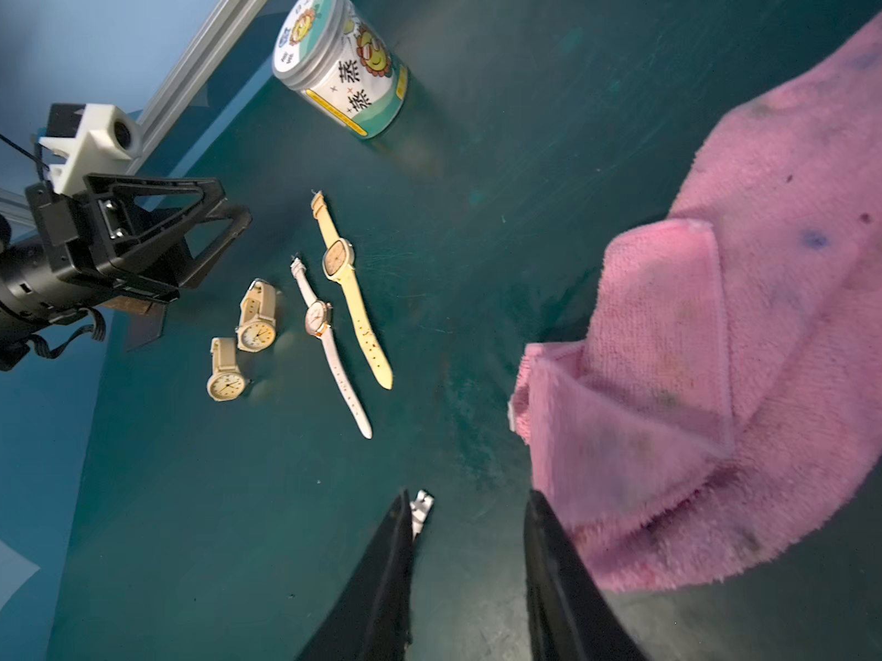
Question: Relative to the claw's center line in the wrist camera, how far up or down is the cloth seen at 733,343 in centimetres? Roughly is fine.
Answer: 1 centimeter up.

Question: Should the hand be moved left or right to match up with the cloth seen at 733,343?
Answer: Right.

Question: Moving forward 15 centimeters along where it's aimed, does the hand stay short of the cloth seen at 733,343? True or false?
Answer: False.

